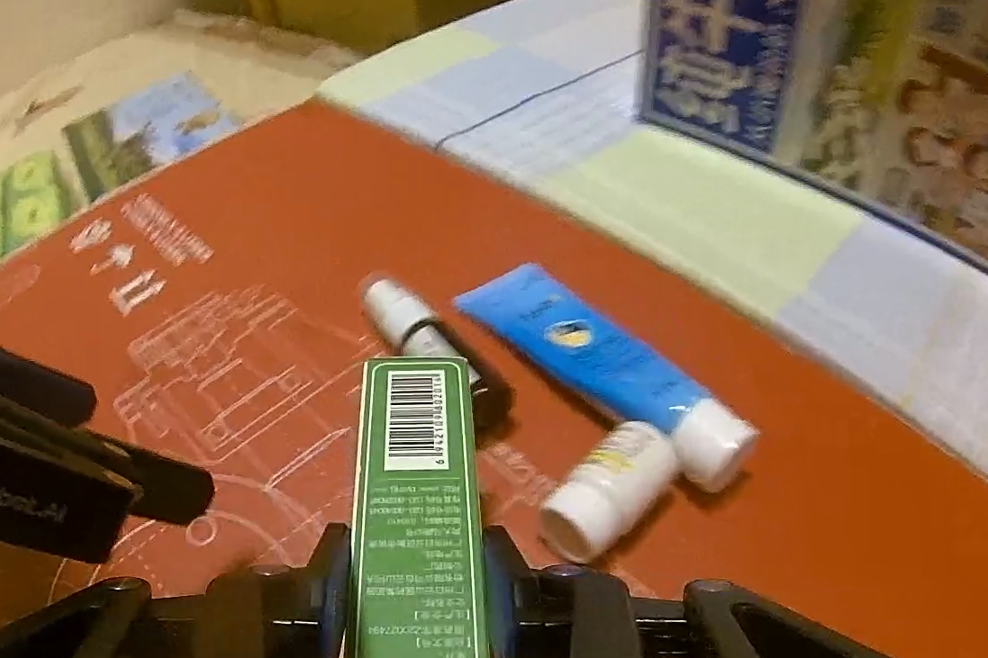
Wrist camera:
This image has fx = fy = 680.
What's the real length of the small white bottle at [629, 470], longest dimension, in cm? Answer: 5.3 cm
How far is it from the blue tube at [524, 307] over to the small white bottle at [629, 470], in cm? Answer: 10.5 cm
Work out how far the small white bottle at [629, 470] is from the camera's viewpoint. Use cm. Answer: 20.7 cm
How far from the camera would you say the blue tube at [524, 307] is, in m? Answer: 0.291 m
